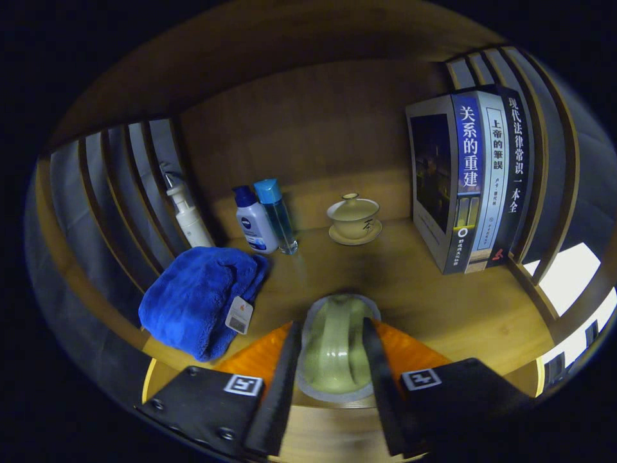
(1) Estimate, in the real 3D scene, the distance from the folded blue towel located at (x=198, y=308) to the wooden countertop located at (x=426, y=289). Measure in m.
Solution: 0.276m
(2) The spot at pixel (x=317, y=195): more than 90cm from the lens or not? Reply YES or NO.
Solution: NO
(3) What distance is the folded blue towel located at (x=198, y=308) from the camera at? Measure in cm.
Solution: 19.8cm
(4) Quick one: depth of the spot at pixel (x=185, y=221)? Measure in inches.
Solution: 14.0in
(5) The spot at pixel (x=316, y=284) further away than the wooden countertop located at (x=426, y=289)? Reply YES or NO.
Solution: YES
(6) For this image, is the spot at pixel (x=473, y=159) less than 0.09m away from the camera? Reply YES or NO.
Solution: NO
